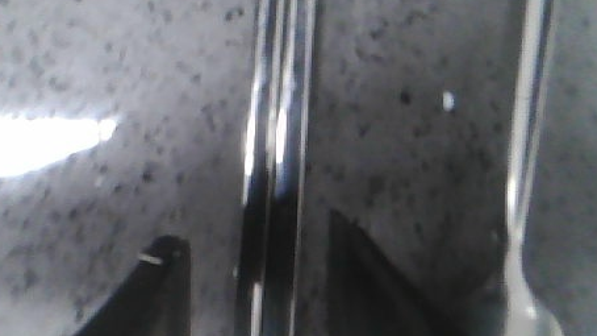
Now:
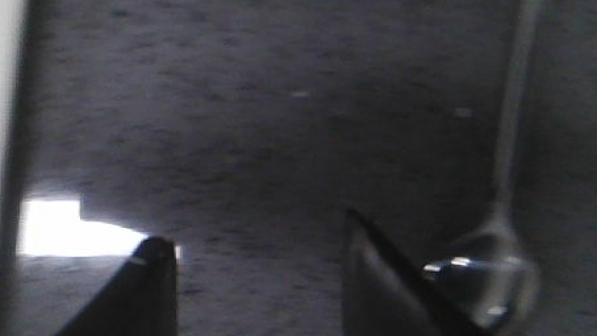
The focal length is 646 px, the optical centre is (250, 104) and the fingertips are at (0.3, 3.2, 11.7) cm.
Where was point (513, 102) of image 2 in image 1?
[528, 82]
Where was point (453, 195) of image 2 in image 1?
[439, 228]
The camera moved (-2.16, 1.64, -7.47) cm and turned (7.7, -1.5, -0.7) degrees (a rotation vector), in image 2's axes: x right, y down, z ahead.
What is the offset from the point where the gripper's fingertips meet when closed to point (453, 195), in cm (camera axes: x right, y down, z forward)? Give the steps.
Same point in image 1: (439, 228)
Lens distortion: small
Without the rotation = (439, 228) rotated by (-7.7, 1.5, 0.7) degrees = (463, 325)
Parallax in y = 325 - 195 = 130 px
Pixels from centre = 325 - 104 = 221 px
Depth = (focal length × move down - pixels from centre × move ahead) / parallax = (646 × 1.64 - 221 × (-7.47)) / 130 = (1059.44 - (-1650.87)) / 130 = 2710.31 / 130 = 20.8 cm
Right of the camera = (x - centre x) × depth / focal length = (453 - 250) × 20.8 / 646 = 6.5 cm
Down from the camera = (y - centre y) × depth / focal length = (195 - 104) × 20.8 / 646 = 2.9 cm
From the fingertips = (right, down, depth) - fingertips = (6.5, 2.9, 20.8) - (0.3, 3.2, 11.7) = (6.2, -0.3, 9.1) cm
Is that point where the fingertips would close? no
